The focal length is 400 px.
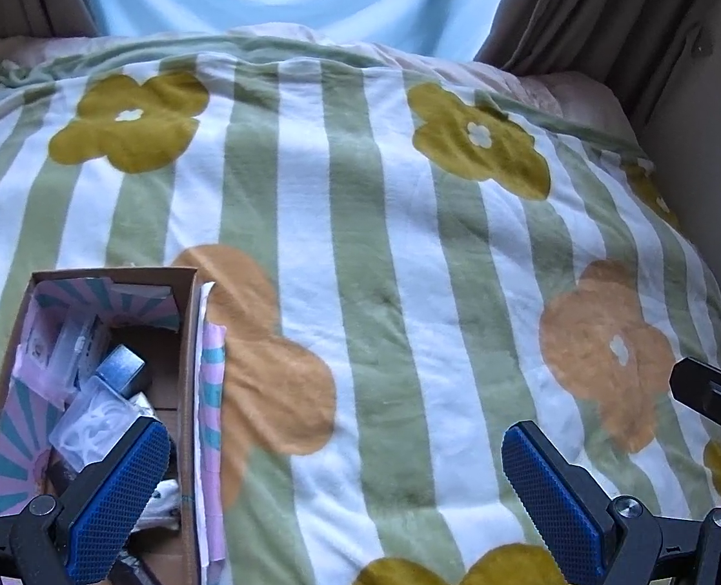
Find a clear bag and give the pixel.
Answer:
(92, 428)

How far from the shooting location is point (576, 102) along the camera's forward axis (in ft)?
2.61

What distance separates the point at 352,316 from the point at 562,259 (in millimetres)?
334

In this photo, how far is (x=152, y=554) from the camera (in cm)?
25.9

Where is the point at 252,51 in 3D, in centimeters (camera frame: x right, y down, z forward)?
(-19.2, -44.6, 61.4)

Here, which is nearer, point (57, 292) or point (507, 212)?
point (57, 292)

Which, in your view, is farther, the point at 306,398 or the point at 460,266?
the point at 460,266

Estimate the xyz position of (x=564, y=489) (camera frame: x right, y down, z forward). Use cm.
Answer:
(4.8, 4.5, 7.5)

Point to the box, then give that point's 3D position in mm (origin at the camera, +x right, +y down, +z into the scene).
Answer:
[187, 429], at (-125, 99, 257)

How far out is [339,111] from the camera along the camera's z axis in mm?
605

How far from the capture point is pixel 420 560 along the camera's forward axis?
0.979ft

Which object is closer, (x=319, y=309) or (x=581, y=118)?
(x=319, y=309)

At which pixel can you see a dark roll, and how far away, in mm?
[137,580], 225 mm

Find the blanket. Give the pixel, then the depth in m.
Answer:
(376, 315), 0.459 m

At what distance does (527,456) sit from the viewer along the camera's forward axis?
3.71 inches

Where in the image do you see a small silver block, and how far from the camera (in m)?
(124,367), 0.321 m

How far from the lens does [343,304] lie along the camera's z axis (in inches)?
17.95

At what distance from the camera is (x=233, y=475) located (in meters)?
0.33

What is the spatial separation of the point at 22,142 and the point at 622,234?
3.356 feet

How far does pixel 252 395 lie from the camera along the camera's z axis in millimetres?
376

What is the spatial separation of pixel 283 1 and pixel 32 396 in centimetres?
102.2

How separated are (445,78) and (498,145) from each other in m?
0.22
